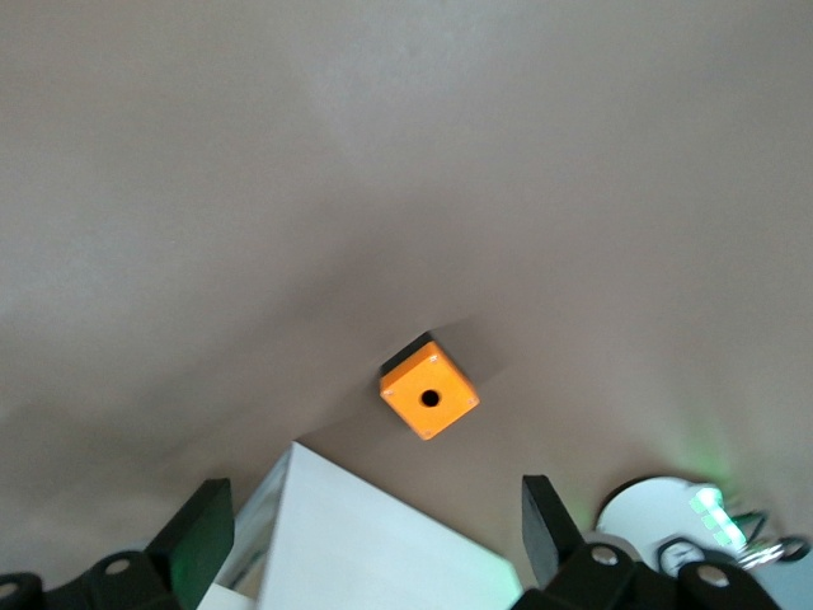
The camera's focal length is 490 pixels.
**Hey, how wide's the tiny orange-capped button? In mm, please.**
Around 79 mm.

